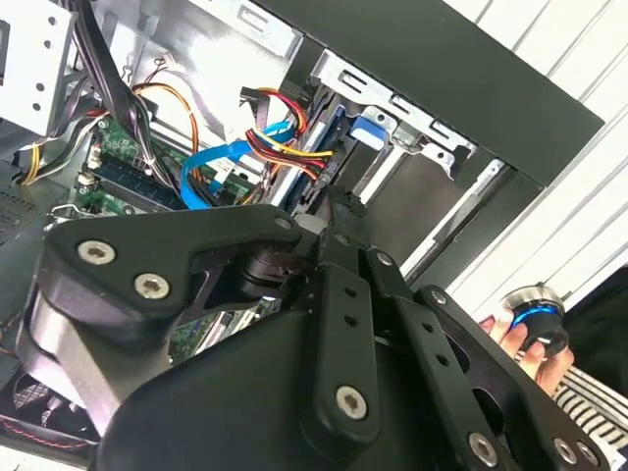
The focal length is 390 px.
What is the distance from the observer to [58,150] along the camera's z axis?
0.348 metres

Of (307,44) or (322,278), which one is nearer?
(322,278)

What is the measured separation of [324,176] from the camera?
196 mm

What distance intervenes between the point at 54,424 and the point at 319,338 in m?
0.376

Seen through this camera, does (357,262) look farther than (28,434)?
No

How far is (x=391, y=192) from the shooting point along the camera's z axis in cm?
33.9

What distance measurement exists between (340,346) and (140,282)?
0.124 feet

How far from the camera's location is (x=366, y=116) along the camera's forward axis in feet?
0.594

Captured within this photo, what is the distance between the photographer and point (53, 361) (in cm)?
7.1

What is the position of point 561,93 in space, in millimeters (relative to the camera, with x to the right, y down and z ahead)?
(104, -59, 161)

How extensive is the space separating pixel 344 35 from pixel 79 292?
13.2 centimetres

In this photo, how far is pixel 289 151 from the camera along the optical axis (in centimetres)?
19.8

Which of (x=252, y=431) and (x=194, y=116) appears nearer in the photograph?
(x=252, y=431)

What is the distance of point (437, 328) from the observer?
3.78 inches

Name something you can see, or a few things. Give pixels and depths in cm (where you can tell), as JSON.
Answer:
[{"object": "blue-ringed knob", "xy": [535, 317], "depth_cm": 41.2}, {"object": "disk", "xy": [365, 129], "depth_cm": 18.0}, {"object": "flat blue cable", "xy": [225, 162]}]

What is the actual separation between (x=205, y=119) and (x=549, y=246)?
367 mm

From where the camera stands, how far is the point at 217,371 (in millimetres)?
65

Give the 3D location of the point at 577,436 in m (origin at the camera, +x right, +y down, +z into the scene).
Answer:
(0.058, 0.045, 0.085)
